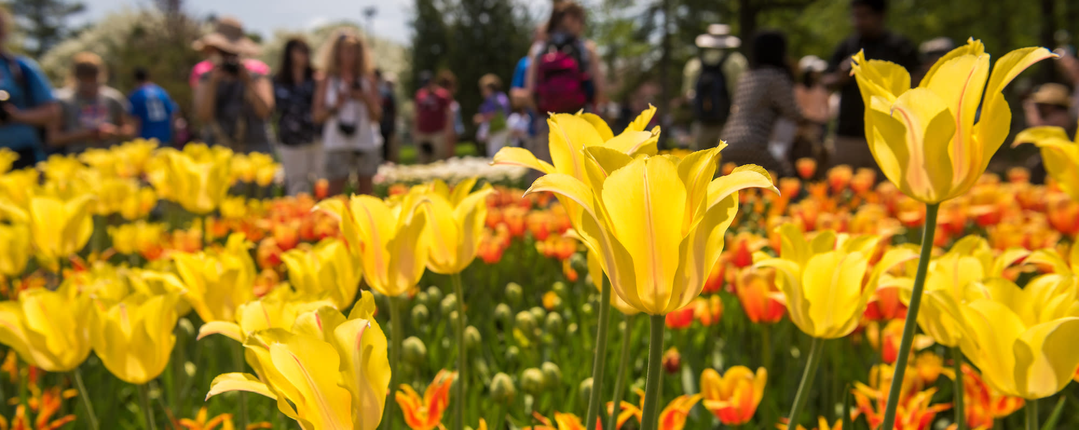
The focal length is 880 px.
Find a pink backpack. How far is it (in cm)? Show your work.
Position in the image: (561, 80)
Endpoints: (559, 113), (564, 45)
Apparent size = √((564 - 559)² + (113 - 45)²) = 68 px
True size ≈ 35.1 cm
Distance = focal length × true size / apparent size = 880 × 35.1 / 68 = 454.2 cm
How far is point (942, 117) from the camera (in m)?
1.563
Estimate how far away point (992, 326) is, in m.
1.619
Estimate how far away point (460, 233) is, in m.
1.789
